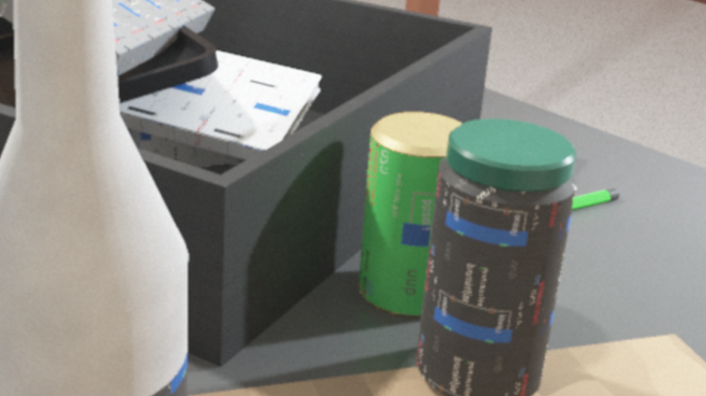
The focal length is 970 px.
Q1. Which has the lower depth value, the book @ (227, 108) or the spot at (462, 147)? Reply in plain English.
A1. The book @ (227, 108) and the spot at (462, 147) differ in depth, and the closer of them is the spot at (462, 147).

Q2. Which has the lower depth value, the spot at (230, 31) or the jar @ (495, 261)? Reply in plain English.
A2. The spot at (230, 31) and the jar @ (495, 261) differ in depth, and the closer of them is the jar @ (495, 261).

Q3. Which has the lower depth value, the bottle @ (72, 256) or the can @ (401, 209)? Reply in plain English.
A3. The bottle @ (72, 256) and the can @ (401, 209) differ in depth, and the closer of them is the bottle.

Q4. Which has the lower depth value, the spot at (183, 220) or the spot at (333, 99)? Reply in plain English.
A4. The spot at (183, 220) and the spot at (333, 99) differ in depth, and the closer of them is the spot at (183, 220).

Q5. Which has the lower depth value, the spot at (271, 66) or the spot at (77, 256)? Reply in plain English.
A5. The spot at (271, 66) and the spot at (77, 256) differ in depth, and the closer of them is the spot at (77, 256).

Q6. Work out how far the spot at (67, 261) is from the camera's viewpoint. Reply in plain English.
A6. The camera's distance to the spot at (67, 261) comes out to 0.286 meters.

